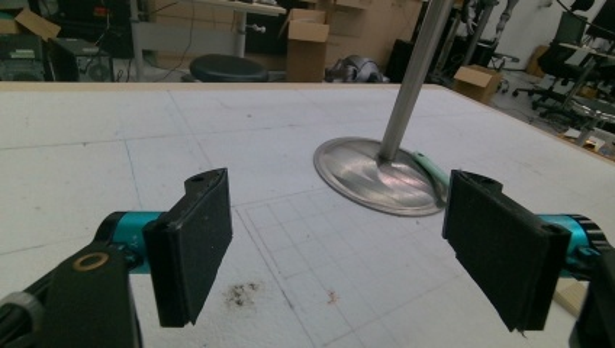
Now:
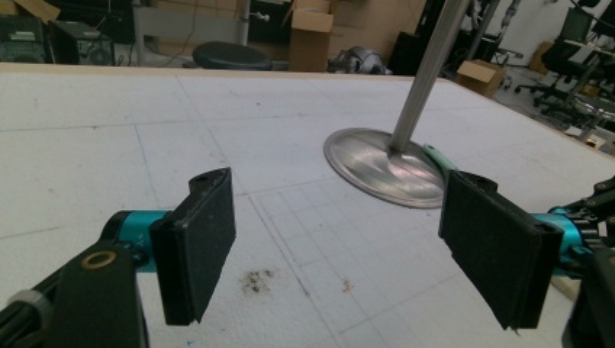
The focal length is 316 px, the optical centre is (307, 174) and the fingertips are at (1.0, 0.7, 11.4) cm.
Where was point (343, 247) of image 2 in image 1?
[329, 258]
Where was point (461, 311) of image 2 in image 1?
[449, 320]
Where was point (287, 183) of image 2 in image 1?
[275, 194]
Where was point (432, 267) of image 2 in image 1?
[420, 276]
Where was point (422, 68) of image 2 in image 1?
[408, 77]
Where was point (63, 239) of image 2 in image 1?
[47, 258]
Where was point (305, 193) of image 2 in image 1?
[293, 204]
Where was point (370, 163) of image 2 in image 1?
[360, 172]
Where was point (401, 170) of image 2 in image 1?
[390, 178]
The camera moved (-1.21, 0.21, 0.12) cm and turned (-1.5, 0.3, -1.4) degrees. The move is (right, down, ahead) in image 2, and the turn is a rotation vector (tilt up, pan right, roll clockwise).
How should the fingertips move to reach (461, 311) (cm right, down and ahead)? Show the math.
Match in image 1: (449, 320)
Lens distortion: small
Without the rotation = (449, 320) rotated by (1.5, -0.3, 1.4) degrees = (442, 313)
Shift in x = 442 - 461 = -19 px
Pixels from centre = 442 - 307 = 135 px
Depth = (focal length * move right - pixels from centre * move ahead) / shift = (316 * (-1.21) - 135 * 0.12) / (-19) = (-382.36 - 16.2) / (-19) = -398.56 / (-19) = 21.0 cm
Right of the camera ≈ 10.3 cm
Down from the camera ≈ 9.2 cm
From the fingertips = (right, down, depth) - fingertips = (10.3, 9.2, 21.0) - (1.0, 0.7, 11.4) = (9.3, 8.5, 9.6) cm
Between the fingers? no
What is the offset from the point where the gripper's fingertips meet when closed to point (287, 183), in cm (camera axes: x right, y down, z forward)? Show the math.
Match in image 1: (275, 194)
Lens distortion: small
Without the rotation = (275, 194) rotated by (1.5, -0.3, 1.4) degrees = (273, 185)
Shift in x = 273 - 287 = -14 px
Pixels from centre = 273 - 307 = -34 px
Depth = (focal length * move right - pixels from centre * move ahead) / shift = (316 * (-1.21) - (-34) * 0.12) / (-14) = (-382.36 - (-4.08)) / (-14) = -378.28 / (-14) = 27.0 cm
Right of the camera = (x - centre x) * depth / focal length = (287 - 307) * 27.0 / 316 = -1.7 cm
Down from the camera = (y - centre y) * depth / focal length = (183 - 174) * 27.0 / 316 = 0.8 cm
From the fingertips = (right, down, depth) - fingertips = (-1.7, 0.8, 27.0) - (1.0, 0.7, 11.4) = (-2.7, 0.1, 15.6) cm
Between the fingers? no
